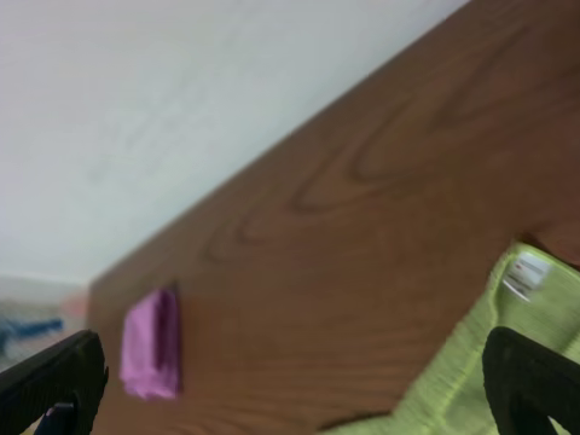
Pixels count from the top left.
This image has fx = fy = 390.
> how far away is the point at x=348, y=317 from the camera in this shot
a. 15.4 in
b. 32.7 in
a
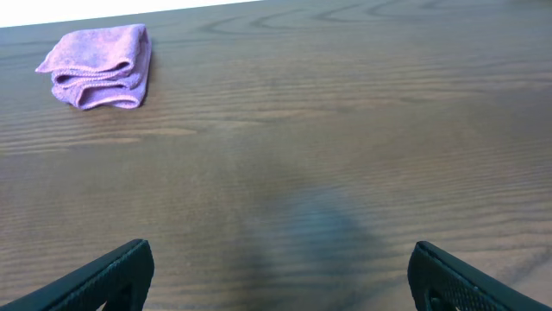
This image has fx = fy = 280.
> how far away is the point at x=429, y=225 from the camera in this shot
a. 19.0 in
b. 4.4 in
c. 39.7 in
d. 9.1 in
d
